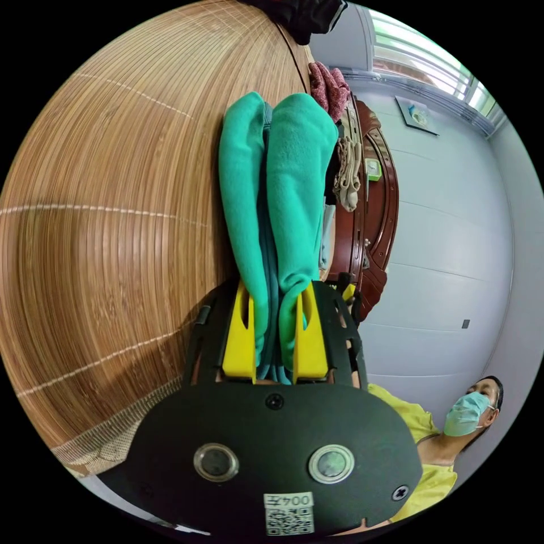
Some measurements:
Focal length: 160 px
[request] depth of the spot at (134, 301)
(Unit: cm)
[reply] 6.3 cm
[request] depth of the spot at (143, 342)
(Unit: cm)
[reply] 6.6 cm
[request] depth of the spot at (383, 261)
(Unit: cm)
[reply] 114.6 cm
